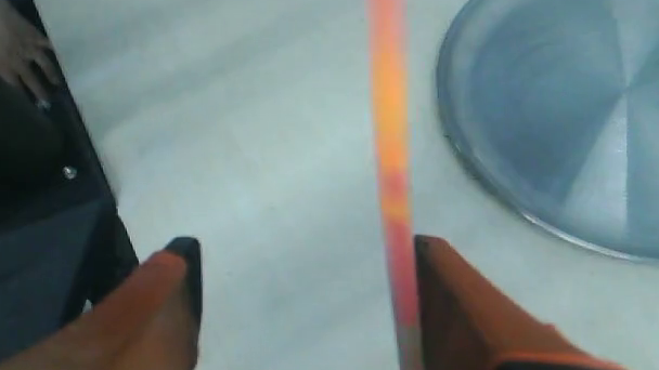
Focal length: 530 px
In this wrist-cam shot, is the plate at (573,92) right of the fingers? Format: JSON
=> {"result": true}
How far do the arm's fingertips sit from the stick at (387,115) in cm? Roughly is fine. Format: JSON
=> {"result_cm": 31}
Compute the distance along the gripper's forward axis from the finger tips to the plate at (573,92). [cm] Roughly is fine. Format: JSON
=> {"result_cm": 28}
